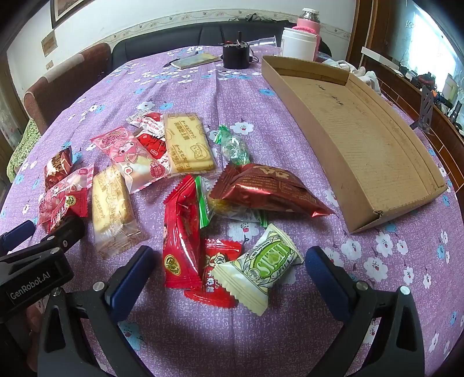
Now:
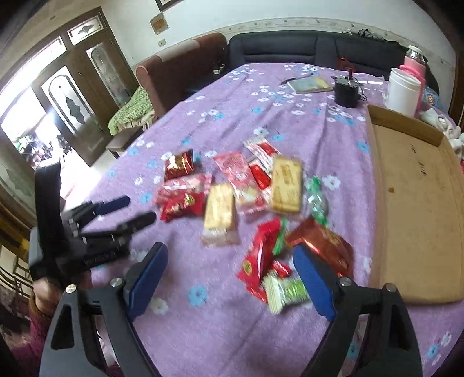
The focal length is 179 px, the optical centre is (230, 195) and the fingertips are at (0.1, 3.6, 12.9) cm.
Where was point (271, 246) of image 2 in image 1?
[195, 219]
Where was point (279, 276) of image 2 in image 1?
[230, 258]
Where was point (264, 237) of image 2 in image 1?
[178, 209]
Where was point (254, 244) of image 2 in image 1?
[168, 225]
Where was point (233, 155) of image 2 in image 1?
[114, 131]
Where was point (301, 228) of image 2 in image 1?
[226, 177]
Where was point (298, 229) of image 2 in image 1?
[222, 179]
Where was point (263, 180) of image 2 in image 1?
[156, 148]
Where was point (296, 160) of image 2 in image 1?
[192, 115]
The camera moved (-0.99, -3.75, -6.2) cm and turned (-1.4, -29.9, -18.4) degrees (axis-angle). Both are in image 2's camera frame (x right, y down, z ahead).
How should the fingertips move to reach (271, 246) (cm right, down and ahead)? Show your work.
In image 1: (195, 219)
Lens distortion: too large to triangulate
Depth by eye ~ 16.6 cm
Right of the camera ~ 4.0 cm
Down from the camera ~ 5.1 cm
From the fingertips = (right, down, depth) - fingertips = (4.0, 5.1, 16.6) - (0.1, 3.6, 12.9) = (3.9, 1.5, 3.7) cm
Is that point where the fingertips would close? no
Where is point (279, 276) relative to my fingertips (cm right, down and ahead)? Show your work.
In image 1: (230, 258)
Lens distortion: too large to triangulate
Depth by eye ~ 15.4 cm
Right of the camera ~ 4.7 cm
Down from the camera ~ 7.8 cm
From the fingertips = (right, down, depth) - fingertips = (4.7, 7.8, 15.4) - (0.1, 3.6, 12.9) = (4.6, 4.2, 2.5) cm
Is that point where the fingertips would close? no
